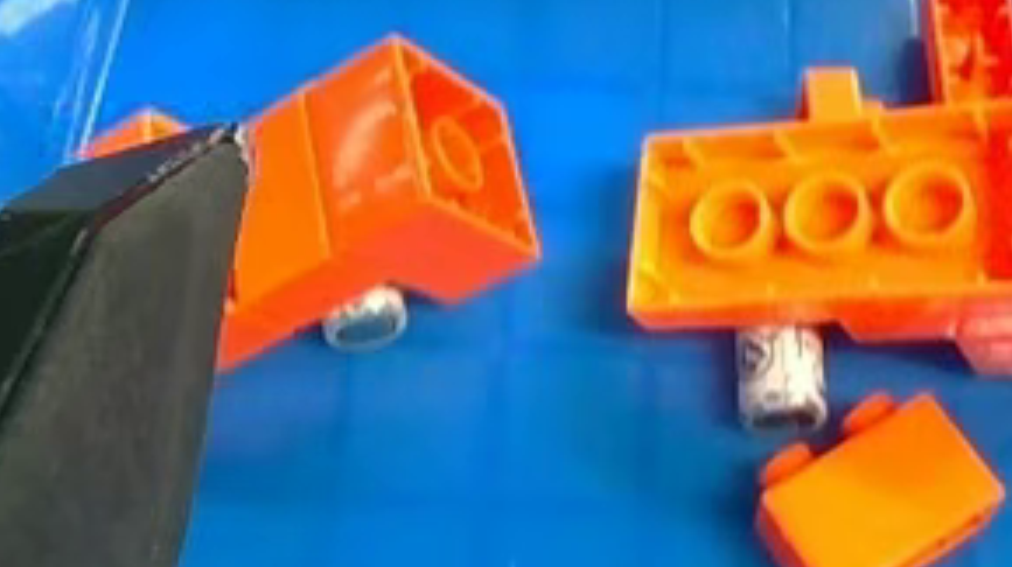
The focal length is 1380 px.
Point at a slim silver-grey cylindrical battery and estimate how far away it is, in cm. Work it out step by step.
Location: (782, 355)
Edge pixels: (780, 327), (780, 425)
Apparent size = 425 - 327 = 98 px
Actual size: about 1.4 cm
Distance = focal length * actual size / apparent size = 1380 * 1.4 / 98 = 19.7 cm
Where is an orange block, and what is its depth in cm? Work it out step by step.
Location: (859, 519)
Edge pixels: (776, 562), (962, 438)
Apparent size = sqrt((962 - 776)^2 + (562 - 438)^2) = 224 px
Actual size: about 3.2 cm
Distance = focal length * actual size / apparent size = 1380 * 3.2 / 224 = 19.7 cm
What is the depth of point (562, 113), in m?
0.24
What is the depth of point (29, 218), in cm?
7.7
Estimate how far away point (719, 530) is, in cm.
20.2
